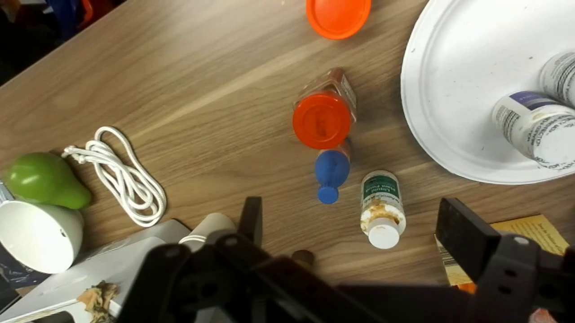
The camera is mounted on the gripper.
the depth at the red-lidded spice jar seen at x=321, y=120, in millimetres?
247 millimetres
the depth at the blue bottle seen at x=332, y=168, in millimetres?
294 millimetres
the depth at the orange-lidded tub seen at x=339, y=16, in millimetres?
265 millimetres
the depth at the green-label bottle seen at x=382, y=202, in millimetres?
307 millimetres
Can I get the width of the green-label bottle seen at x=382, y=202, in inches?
1.5 inches
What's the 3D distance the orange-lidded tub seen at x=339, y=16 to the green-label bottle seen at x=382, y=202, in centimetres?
16.7 centimetres
